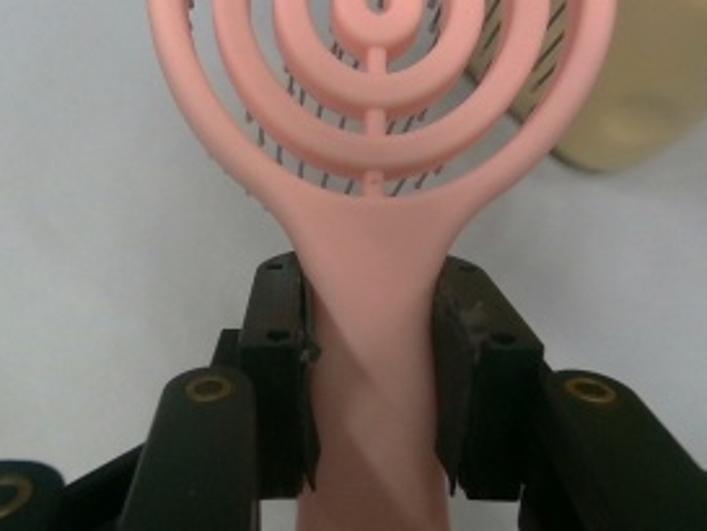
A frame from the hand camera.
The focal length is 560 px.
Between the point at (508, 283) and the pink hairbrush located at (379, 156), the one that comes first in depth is the pink hairbrush located at (379, 156).
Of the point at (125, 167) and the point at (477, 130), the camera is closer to the point at (477, 130).
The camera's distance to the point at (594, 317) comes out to 6.9 inches.
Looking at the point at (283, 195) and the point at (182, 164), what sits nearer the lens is the point at (283, 195).
